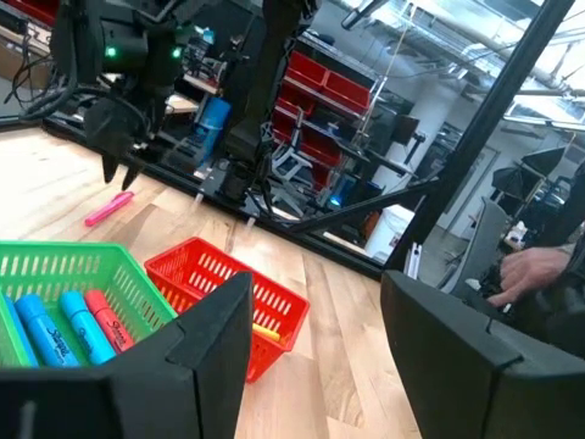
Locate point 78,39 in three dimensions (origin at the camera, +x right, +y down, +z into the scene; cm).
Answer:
(-19.2, -16.2, 34.9)

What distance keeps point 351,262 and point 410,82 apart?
423.5 cm

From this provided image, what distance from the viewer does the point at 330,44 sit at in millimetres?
4530

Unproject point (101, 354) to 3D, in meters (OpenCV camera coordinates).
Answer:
(-0.140, 0.099, 0.284)

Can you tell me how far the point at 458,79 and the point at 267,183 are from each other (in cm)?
440.7

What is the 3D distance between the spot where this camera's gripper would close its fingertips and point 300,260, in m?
0.608

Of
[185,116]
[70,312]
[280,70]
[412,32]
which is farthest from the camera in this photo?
[412,32]

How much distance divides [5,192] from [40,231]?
0.280 ft

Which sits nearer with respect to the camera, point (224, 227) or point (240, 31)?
point (224, 227)

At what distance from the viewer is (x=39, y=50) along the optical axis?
1.731m

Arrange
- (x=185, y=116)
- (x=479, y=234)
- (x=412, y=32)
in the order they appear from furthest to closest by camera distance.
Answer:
(x=412, y=32) > (x=185, y=116) > (x=479, y=234)

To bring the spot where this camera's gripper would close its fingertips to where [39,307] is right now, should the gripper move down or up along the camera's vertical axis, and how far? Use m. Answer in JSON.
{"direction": "down", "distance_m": 0.048}

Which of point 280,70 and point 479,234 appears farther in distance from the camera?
point 479,234

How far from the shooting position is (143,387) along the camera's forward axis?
0.135 ft

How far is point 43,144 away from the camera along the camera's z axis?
2.063ft

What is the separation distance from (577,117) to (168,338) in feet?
17.832

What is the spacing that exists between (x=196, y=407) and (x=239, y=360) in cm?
2.8

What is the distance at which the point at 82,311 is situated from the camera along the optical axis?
311 millimetres

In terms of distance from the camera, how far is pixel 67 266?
0.324 metres

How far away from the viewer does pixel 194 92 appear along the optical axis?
409.5 cm

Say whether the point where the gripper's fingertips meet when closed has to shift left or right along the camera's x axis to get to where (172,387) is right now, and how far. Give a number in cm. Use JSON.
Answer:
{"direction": "left", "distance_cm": 2.3}

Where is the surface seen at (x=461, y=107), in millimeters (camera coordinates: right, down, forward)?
(1902, -1258, 4481)

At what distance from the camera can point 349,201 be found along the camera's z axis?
4.421 m

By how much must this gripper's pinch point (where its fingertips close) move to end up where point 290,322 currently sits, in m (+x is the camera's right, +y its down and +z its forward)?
(-0.010, 0.094, 0.326)

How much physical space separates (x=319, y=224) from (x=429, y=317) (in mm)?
705

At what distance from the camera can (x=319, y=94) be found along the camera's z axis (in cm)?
445.0

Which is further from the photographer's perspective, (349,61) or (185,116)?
(349,61)
